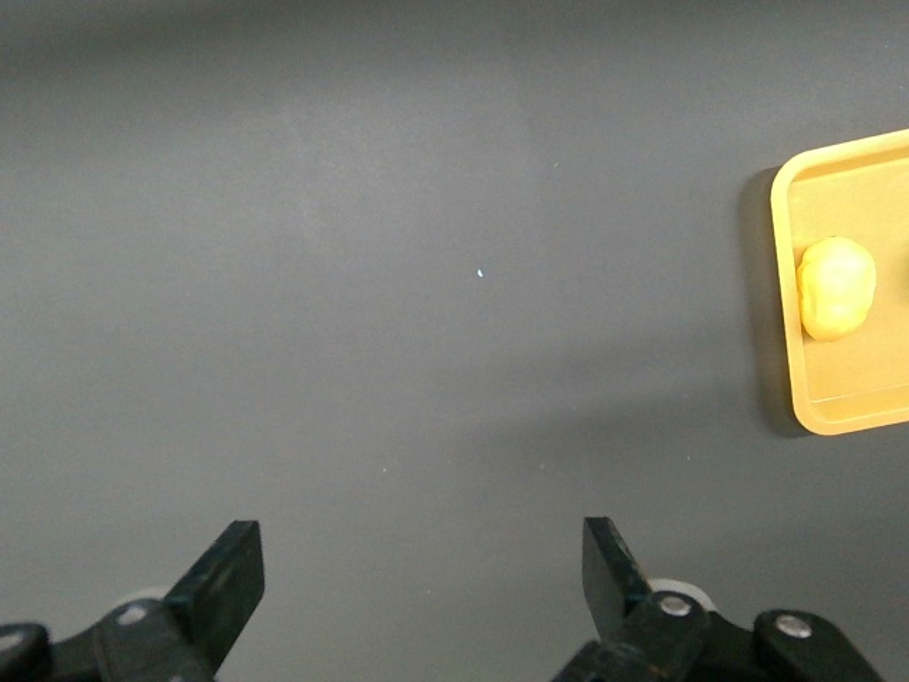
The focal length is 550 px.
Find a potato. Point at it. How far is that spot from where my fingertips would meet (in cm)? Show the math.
Where the fingertips would meet: at (424, 555), depth ≈ 16.4 cm
Potato: at (837, 289), depth ≈ 47.4 cm
Forward = object depth - fingertip depth = 47.4 - 16.4 = 31.0 cm
Right of the fingertips ≈ 33.9 cm
Down from the fingertips ≈ -11.3 cm
Distance = sqrt(forward^2 + right^2 + down^2) = sqrt(31.0^2 + 33.9^2 + (-11.3)^2) = 47.3 cm
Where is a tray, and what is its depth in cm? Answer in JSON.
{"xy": [852, 377], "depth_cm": 53.5}
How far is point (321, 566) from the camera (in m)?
0.584
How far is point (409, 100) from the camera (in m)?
0.502
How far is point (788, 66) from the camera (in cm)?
49.1
